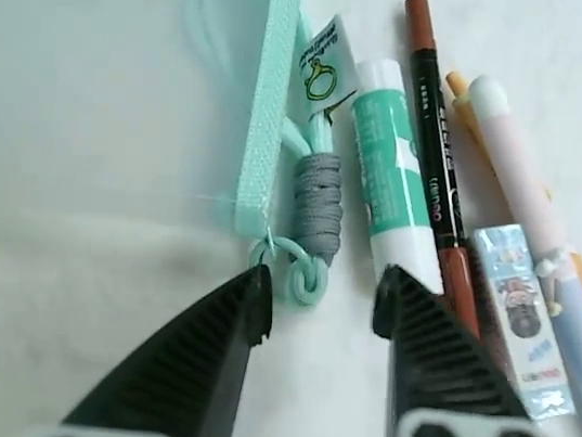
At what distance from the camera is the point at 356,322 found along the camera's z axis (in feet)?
0.52

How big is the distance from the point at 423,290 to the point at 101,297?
0.327 feet

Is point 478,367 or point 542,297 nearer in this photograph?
point 478,367

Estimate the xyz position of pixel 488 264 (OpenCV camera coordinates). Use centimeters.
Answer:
(6.2, 1.4, 15.2)

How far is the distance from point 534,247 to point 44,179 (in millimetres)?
160

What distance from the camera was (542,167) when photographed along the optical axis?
0.581ft

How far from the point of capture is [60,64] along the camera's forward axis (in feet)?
0.58

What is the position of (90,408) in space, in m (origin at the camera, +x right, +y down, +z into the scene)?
(-0.034, 0.032, 0.084)

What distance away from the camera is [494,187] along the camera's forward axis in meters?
0.17

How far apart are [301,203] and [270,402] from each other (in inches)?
2.46

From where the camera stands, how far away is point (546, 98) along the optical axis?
0.18m

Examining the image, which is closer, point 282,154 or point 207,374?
point 207,374

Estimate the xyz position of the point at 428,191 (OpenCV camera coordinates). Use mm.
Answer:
(46, -9, 163)

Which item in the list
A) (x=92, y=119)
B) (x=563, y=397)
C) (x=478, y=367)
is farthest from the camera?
(x=92, y=119)

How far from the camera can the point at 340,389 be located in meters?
0.15

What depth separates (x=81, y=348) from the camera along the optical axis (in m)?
0.15

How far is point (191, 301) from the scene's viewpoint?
0.16m

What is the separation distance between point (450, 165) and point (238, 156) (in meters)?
0.07

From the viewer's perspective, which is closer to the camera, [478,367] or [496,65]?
[478,367]

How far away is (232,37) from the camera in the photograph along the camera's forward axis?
7.26 inches

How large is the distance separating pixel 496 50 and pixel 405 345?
0.462 ft

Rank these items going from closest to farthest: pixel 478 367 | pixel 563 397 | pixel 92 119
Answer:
pixel 478 367 < pixel 563 397 < pixel 92 119

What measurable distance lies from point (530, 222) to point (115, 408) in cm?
12.9
